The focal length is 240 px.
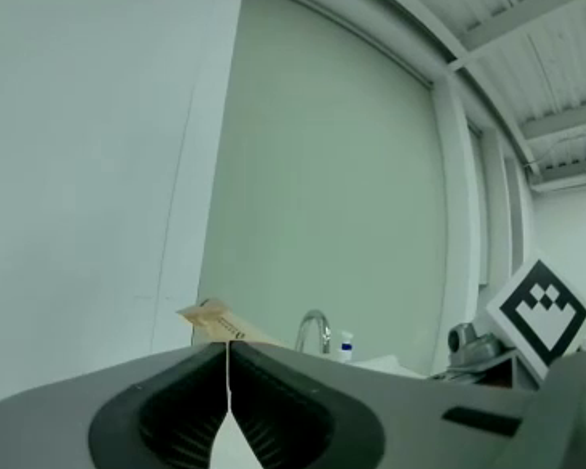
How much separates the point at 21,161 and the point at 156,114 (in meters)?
0.342

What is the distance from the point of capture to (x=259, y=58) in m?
0.850

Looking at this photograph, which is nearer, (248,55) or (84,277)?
(84,277)

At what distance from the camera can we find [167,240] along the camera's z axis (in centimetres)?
48.8

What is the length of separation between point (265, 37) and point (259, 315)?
112.0cm

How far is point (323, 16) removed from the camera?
112.2cm

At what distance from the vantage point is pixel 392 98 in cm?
133.5

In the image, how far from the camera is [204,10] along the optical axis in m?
0.576

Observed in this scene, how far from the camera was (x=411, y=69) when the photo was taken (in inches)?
60.37

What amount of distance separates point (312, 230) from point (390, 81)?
3.845 ft

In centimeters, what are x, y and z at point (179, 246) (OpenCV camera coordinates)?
(-25.3, 2.8, 50.0)

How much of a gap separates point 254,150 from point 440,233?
1267 millimetres

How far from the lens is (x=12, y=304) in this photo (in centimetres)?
28.1

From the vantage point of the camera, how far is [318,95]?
3.270ft

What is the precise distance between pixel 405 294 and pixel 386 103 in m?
1.019

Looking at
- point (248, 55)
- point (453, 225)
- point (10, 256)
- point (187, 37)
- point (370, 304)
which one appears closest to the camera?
point (10, 256)

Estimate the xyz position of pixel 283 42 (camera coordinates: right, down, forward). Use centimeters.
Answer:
(0.0, -85.6, 93.1)

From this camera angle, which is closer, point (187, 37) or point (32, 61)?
point (32, 61)

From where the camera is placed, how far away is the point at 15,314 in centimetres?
28.3

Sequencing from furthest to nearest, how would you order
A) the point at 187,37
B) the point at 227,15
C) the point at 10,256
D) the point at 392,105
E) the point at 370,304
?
1. the point at 392,105
2. the point at 370,304
3. the point at 227,15
4. the point at 187,37
5. the point at 10,256

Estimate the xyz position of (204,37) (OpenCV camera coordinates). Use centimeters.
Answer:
(-23.0, -59.5, 57.1)

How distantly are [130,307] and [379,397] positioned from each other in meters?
0.533

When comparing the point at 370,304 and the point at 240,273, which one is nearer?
the point at 240,273
